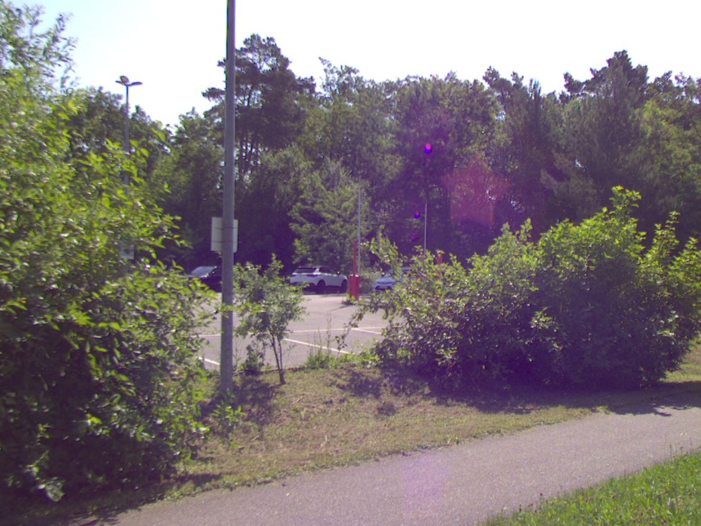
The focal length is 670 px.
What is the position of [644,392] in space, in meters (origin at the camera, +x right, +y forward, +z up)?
(4.54, 9.90, -1.92)

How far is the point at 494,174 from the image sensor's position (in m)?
40.2

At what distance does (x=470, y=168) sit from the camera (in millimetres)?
40502

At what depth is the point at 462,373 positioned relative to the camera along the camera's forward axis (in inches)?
425

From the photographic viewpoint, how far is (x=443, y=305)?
11073 mm

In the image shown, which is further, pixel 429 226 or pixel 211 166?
pixel 211 166

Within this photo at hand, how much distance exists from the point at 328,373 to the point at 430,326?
2224 mm

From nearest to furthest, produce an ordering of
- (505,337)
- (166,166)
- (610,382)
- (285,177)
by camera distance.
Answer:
1. (505,337)
2. (610,382)
3. (285,177)
4. (166,166)

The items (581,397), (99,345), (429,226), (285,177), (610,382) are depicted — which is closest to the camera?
(99,345)

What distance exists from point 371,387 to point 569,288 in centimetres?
364

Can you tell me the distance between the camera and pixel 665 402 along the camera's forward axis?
902 cm

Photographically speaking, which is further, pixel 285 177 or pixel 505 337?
pixel 285 177

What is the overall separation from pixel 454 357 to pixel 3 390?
609 centimetres

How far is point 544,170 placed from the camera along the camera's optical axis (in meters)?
40.0

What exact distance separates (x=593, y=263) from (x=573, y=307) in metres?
0.82

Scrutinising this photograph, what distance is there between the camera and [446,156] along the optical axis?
131ft

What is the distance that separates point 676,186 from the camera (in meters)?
39.7

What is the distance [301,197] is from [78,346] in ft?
139

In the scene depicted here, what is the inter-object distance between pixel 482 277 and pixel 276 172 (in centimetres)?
3782

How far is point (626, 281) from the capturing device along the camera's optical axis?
10.6 meters

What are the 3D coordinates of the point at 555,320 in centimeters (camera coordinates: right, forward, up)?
(349, 1101, -93)

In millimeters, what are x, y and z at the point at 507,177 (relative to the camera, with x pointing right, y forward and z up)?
(9431, 39261, 4934)

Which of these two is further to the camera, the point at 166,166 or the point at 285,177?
the point at 166,166
